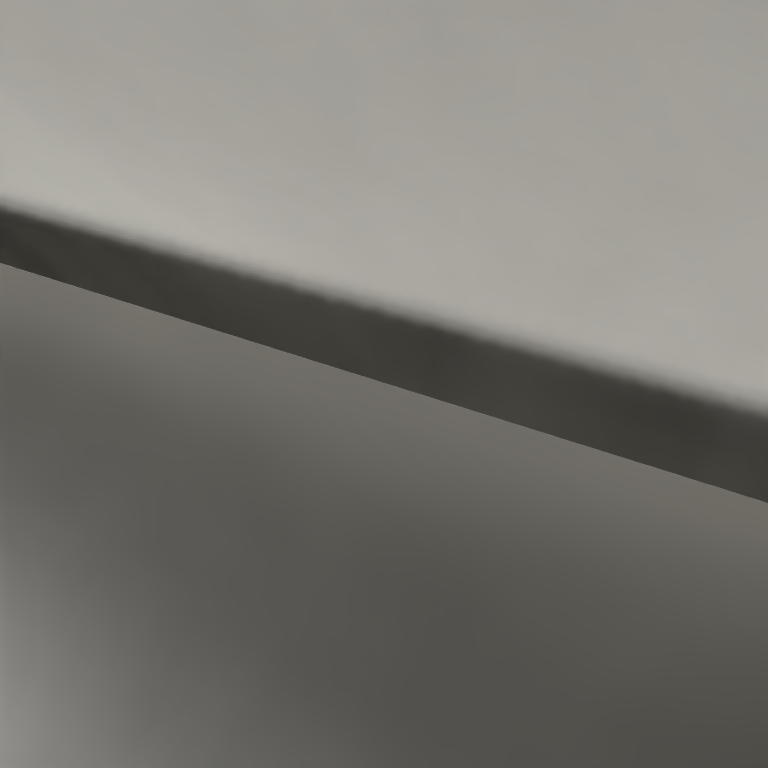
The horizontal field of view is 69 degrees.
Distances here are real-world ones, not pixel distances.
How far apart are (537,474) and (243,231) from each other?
0.845 feet

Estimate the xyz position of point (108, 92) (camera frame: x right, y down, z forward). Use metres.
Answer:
(-0.161, -0.170, 0.326)

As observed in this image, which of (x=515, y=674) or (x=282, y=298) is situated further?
(x=282, y=298)

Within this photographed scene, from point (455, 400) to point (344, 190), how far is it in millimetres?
227

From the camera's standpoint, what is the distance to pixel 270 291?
45.2cm

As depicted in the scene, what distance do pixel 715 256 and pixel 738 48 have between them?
9.6 cm

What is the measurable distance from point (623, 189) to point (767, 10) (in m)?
0.080

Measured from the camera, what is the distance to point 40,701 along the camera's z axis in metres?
0.267

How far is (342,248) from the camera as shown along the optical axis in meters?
0.365

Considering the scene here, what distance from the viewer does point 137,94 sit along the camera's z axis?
317 mm

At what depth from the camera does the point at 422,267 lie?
349 mm

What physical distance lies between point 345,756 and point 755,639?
188 millimetres

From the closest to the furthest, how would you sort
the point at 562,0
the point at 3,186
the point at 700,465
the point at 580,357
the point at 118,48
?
the point at 562,0, the point at 118,48, the point at 580,357, the point at 700,465, the point at 3,186

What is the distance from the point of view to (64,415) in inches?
13.60

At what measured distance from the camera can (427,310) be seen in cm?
38.7

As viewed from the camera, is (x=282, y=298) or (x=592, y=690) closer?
(x=592, y=690)

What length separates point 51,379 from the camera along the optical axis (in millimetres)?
360

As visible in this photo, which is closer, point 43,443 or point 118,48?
point 118,48

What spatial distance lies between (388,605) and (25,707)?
0.590 ft

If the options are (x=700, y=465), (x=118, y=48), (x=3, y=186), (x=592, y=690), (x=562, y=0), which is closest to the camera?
(x=562, y=0)

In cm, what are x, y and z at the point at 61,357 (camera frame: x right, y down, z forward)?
(-21.3, -1.7, 36.8)

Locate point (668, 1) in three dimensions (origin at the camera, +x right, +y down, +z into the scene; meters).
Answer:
(0.093, -0.125, 0.182)

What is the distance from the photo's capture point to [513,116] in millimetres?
238
